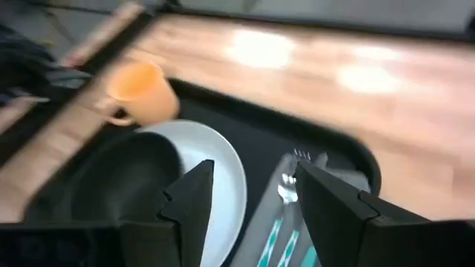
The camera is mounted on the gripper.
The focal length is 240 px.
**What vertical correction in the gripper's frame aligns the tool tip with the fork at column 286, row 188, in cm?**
12.2 centimetres down

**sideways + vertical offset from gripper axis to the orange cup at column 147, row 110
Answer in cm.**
15.6 centimetres left, 4.7 centimetres down

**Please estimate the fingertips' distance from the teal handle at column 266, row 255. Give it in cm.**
approximately 20.6 centimetres

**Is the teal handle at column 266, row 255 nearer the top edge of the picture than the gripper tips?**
no

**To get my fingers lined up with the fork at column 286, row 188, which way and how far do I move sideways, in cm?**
5.3 centimetres right

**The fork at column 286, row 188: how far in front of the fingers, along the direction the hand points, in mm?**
approximately 173 millimetres

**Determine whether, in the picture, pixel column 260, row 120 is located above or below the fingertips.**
above

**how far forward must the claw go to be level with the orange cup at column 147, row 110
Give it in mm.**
approximately 280 millimetres

